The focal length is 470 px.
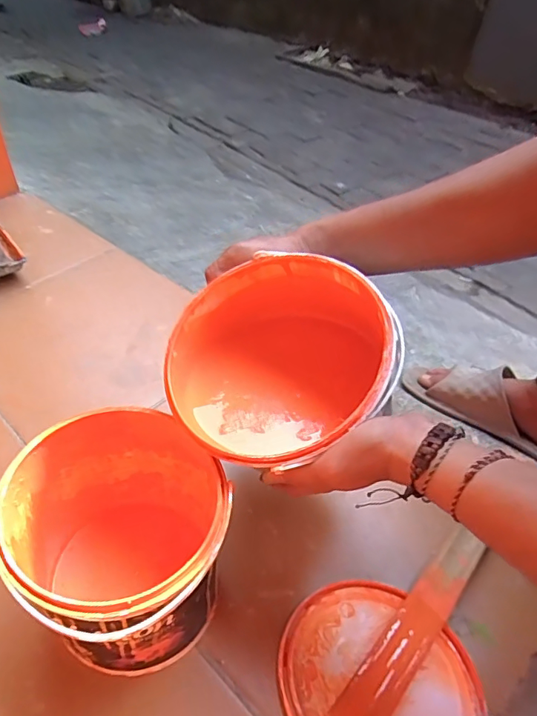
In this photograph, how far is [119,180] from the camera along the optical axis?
1.350m

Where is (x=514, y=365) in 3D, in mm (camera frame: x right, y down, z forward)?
(442, 19, 958)

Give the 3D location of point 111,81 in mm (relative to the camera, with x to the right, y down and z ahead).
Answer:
(-831, -1417, 2428)

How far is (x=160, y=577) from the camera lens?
0.465 m

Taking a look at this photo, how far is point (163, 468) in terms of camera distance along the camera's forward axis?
0.469m

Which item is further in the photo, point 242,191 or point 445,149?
point 445,149

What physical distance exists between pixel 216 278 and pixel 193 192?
1.092 meters

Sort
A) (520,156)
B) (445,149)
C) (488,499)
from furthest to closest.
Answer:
(445,149)
(520,156)
(488,499)

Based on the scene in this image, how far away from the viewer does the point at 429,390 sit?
0.723 metres

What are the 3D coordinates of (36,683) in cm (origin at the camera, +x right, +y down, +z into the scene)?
(-21.5, 30.1, 38.6)

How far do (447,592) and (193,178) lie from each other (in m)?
1.386

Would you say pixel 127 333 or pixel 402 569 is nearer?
pixel 402 569

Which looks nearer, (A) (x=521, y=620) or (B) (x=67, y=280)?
(A) (x=521, y=620)

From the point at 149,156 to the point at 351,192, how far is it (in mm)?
708

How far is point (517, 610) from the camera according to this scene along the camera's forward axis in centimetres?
50.4

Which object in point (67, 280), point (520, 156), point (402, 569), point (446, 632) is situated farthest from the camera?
point (67, 280)

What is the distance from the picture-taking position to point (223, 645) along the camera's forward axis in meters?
0.436

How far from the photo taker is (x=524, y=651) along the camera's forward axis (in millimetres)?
478

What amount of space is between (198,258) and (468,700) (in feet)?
2.728

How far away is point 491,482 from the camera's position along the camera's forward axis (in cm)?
29.1

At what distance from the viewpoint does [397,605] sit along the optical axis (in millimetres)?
483

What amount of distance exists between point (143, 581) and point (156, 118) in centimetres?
212.3

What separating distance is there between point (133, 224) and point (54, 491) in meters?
0.802
